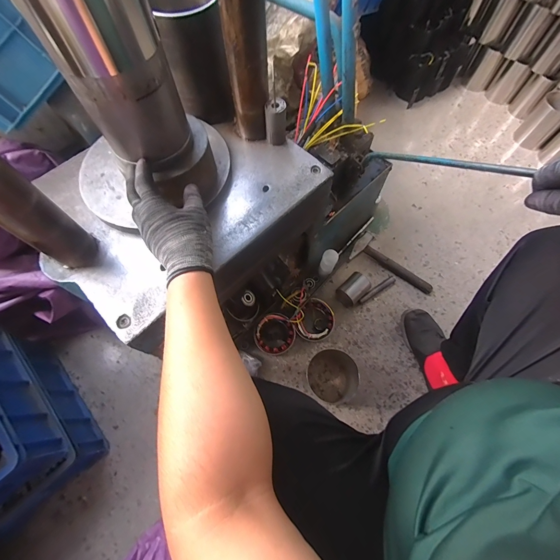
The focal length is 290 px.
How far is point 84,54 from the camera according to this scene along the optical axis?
0.304m

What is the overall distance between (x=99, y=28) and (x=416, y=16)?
4.103 feet

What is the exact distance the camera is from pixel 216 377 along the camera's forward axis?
29.2 cm

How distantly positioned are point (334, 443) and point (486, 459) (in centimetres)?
16.4

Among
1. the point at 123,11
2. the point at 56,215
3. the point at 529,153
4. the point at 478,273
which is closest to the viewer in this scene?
the point at 123,11

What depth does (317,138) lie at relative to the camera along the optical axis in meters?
0.681

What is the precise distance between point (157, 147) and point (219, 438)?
14.80 inches

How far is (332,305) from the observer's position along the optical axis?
0.903 meters

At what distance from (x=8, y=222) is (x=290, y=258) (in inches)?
22.53

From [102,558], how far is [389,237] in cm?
116.1

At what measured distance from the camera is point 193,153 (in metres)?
0.451

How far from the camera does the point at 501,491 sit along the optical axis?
26.5 centimetres

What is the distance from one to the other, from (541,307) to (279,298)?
1.914ft

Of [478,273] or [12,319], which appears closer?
[12,319]

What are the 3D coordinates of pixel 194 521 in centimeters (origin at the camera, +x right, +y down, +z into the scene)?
(-6.7, 19.0, 22.9)

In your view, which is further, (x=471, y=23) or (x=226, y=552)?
(x=471, y=23)

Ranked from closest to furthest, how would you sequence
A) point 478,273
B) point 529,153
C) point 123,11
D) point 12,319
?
point 123,11
point 12,319
point 478,273
point 529,153

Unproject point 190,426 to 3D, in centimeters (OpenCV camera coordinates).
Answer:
(-8.1, 13.2, 26.3)

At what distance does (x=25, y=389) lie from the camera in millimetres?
652

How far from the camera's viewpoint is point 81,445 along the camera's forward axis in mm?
688

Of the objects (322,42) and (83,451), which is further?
(83,451)

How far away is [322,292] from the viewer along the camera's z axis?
3.003 feet

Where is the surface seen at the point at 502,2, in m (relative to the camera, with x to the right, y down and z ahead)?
(0.824, -1.029, 1.079)
